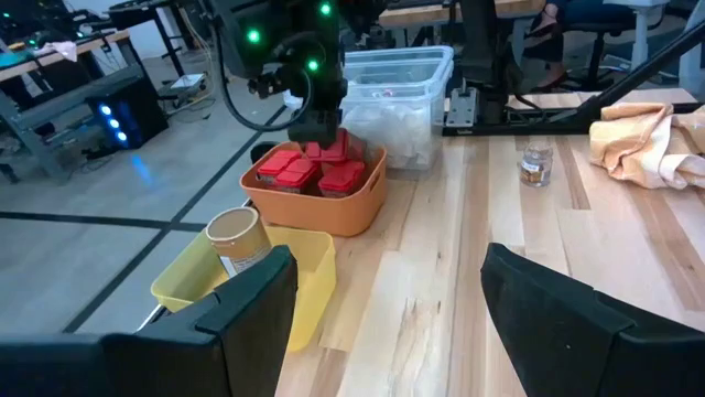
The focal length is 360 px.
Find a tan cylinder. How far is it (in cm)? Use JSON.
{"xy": [236, 233], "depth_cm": 39.7}
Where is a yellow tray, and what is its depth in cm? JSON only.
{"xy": [194, 274], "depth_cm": 45.9}
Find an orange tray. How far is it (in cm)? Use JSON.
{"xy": [342, 216], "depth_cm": 50.3}
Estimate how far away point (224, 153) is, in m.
2.921
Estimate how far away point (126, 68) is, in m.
3.473
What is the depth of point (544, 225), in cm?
47.5
